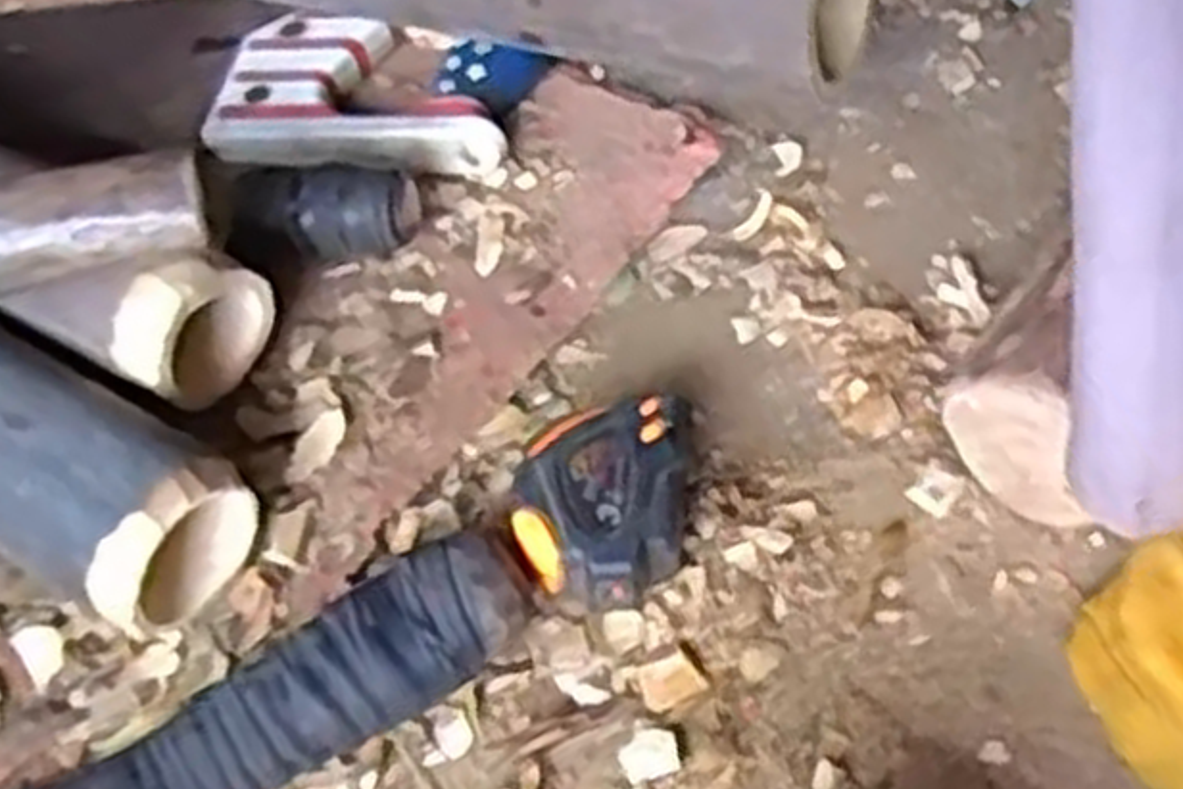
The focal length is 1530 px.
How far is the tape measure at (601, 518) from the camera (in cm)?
52.4
